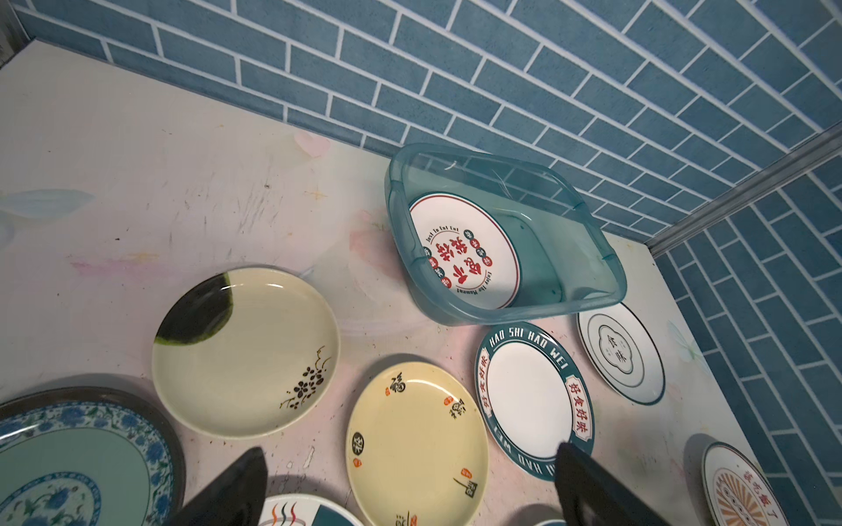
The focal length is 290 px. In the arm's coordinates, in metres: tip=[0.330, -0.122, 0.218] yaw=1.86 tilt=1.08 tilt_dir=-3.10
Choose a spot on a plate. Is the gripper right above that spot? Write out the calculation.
Plate: pixel (247, 340)
Going straight down, the gripper lands at: (313, 470)
Offset right in the image ~ -0.079 m
Offset up in the image ~ 0.100 m
Image right, in the arm's axes = (cos(yaw), sin(yaw)) = (cos(1.86), sin(1.86)) = (-0.285, 0.958)
Image up, in the arm's axes = (-sin(yaw), cos(yaw)) = (-0.958, -0.285)
Move = offset right * image right + offset up * image up = -0.079 * (-0.285, 0.958) + 0.100 * (-0.958, -0.285) = (-0.073, -0.104) m
New position = tip + move = (0.330, -0.122) + (-0.073, -0.104) = (0.257, -0.226) m
Length of the move = sqrt((-0.073)**2 + (-0.104)**2) = 0.127 m
Lined up (within 0.02 m)? 0.127 >= 0.02, so no
